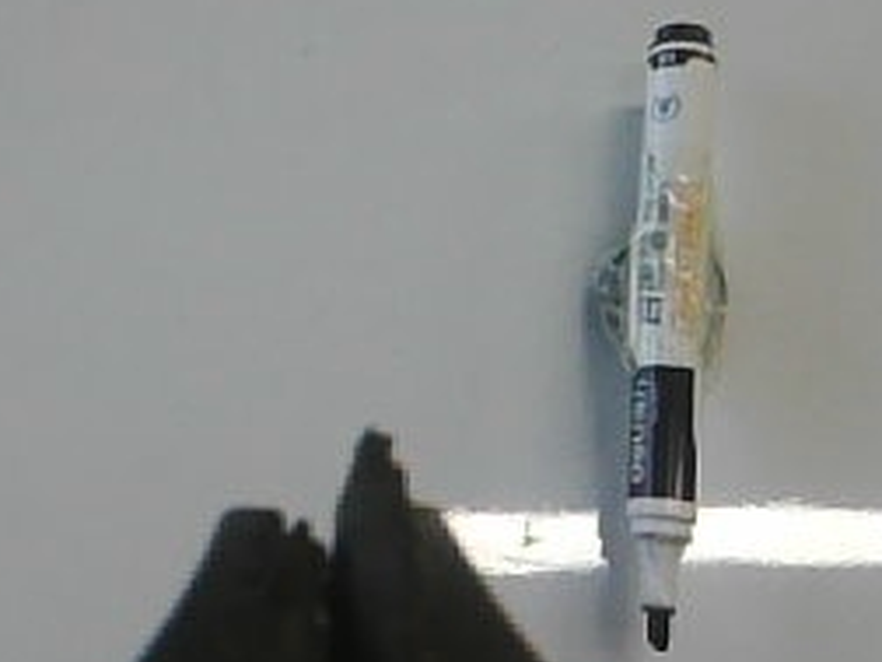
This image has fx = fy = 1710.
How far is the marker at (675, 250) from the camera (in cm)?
38.5
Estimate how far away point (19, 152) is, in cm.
41.1
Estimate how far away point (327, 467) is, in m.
0.391
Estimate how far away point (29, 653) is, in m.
0.380
